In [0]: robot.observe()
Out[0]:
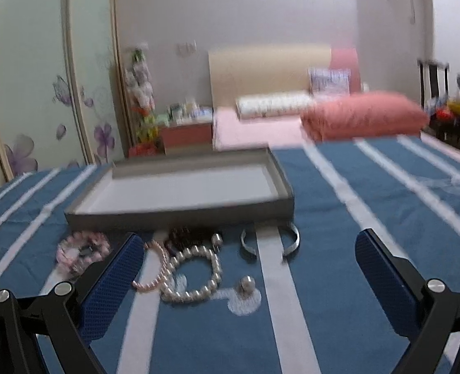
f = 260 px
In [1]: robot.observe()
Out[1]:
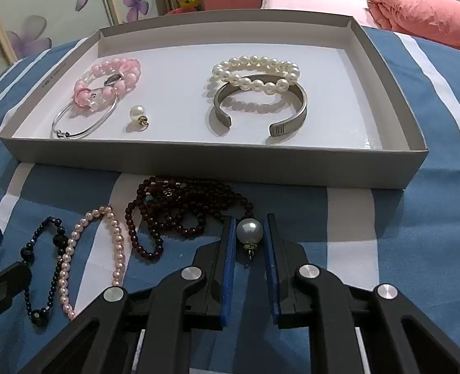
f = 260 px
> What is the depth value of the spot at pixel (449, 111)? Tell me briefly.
Close to 16.2 centimeters.
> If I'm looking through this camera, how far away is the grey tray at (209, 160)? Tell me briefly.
12.9 centimeters or so.
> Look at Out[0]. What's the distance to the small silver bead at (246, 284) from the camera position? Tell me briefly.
Roughly 22.4 centimeters.
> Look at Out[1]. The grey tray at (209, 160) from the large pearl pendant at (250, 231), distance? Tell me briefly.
~4.1 centimeters
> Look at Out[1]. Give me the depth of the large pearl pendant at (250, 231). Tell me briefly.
Maybe 12.1 centimeters.
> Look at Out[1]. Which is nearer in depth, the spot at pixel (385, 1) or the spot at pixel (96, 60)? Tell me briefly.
The spot at pixel (96, 60), by the look of it.
